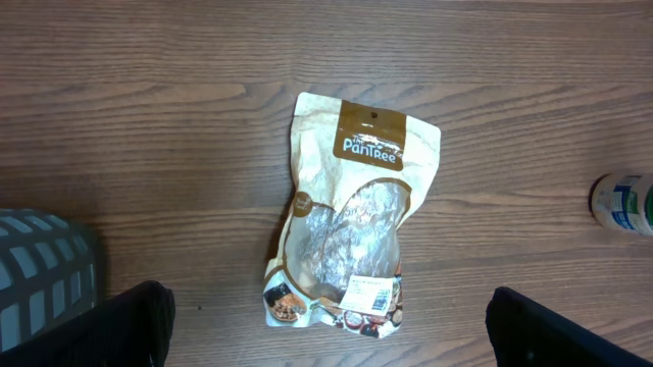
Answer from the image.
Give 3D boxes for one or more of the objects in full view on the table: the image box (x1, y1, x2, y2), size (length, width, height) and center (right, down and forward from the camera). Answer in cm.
1. white brown food pouch: [263, 93, 441, 337], [21.8, 14.6, 4.1], [2.3, 3.2, 32.6] cm

